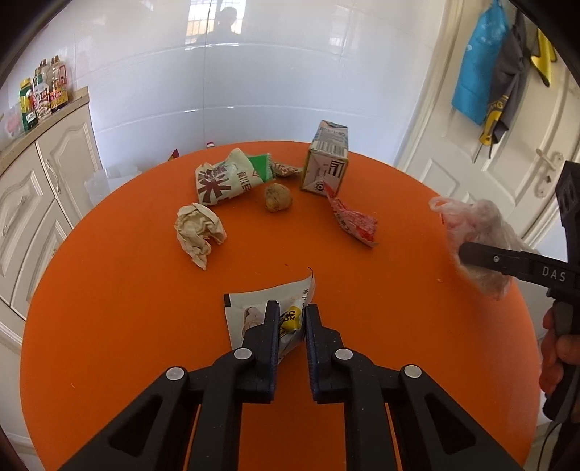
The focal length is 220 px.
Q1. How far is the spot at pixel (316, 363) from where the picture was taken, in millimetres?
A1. 72 mm

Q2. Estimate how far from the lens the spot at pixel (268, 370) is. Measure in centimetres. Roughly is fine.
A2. 7 cm

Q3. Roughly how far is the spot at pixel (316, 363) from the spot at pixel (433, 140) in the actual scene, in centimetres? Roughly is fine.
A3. 110 cm

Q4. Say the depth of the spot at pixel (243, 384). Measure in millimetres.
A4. 62 mm

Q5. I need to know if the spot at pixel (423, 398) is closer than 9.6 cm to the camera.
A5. yes

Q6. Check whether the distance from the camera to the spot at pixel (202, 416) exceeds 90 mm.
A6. no

